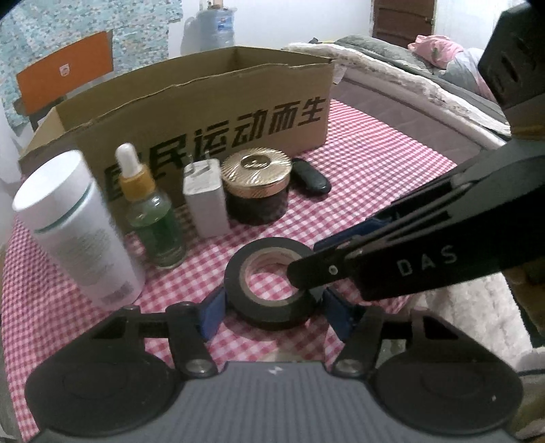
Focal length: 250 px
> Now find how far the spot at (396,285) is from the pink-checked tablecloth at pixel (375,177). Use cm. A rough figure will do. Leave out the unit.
21
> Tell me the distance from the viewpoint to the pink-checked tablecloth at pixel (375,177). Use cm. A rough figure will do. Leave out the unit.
26
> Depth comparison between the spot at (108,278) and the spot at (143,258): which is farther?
spot at (143,258)
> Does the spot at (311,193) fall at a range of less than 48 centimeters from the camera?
yes
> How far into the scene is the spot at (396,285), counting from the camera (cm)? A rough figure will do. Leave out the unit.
8
